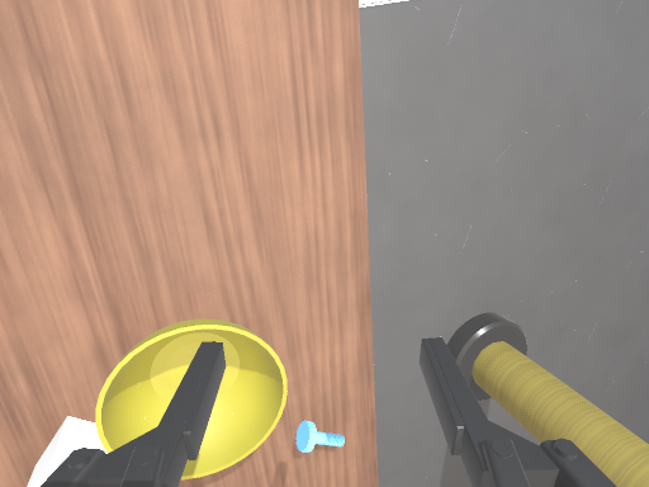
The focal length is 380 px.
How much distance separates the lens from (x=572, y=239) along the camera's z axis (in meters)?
0.39

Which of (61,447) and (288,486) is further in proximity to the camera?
(288,486)

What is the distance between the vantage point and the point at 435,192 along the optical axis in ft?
1.04

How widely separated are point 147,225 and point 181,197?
2.8cm

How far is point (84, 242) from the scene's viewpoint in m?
0.24

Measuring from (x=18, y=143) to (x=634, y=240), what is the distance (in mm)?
559

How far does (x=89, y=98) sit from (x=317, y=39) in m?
0.14

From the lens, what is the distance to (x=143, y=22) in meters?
0.21

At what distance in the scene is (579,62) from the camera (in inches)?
12.92

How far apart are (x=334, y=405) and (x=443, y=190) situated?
0.694 ft

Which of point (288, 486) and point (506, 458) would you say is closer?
point (506, 458)

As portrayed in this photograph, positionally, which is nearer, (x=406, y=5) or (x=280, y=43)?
(x=280, y=43)

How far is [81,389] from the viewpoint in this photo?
10.39 inches

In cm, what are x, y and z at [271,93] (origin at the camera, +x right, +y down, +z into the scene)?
(-3.4, -9.8, 24.9)

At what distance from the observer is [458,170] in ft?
1.04

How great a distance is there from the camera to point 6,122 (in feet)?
0.68

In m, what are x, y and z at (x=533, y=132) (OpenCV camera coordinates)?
(0.181, -0.096, 0.333)
